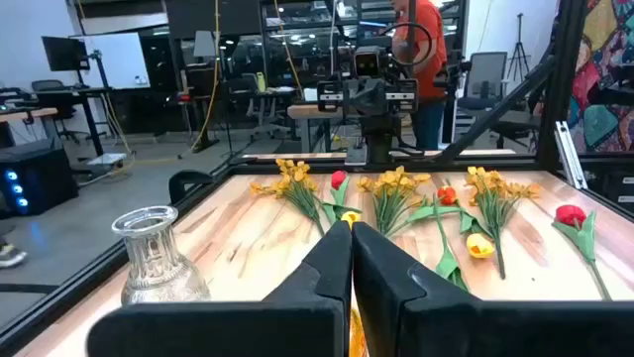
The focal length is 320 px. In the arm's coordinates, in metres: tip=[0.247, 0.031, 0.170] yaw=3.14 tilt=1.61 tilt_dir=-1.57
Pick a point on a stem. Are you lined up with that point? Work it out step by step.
Stem: pixel (592, 263)
Spot straight below the gripper: below the image
Gap right in the image: about 0.311 m
Gap up in the image: about 0.239 m
Image right, in the arm's axes = (cos(yaw), sin(yaw)) = (cos(3.14), sin(3.14)) = (-1.000, 0.002)
Image up, in the arm's axes = (-sin(yaw), cos(yaw)) = (-0.002, -1.000)
Move = gap right * image right + gap up * image up = 0.311 * (-1.000, 0.002) + 0.239 * (-0.002, -1.000) = (-0.311, -0.238) m
Target = tip + move = (0.247, 0.031) + (-0.311, -0.238) = (-0.064, -0.207) m
Length of the move = sqrt((-0.311)^2 + (-0.238)^2) = 0.392 m
Lined up (within 0.02 m)? 0.392 >= 0.02, so no
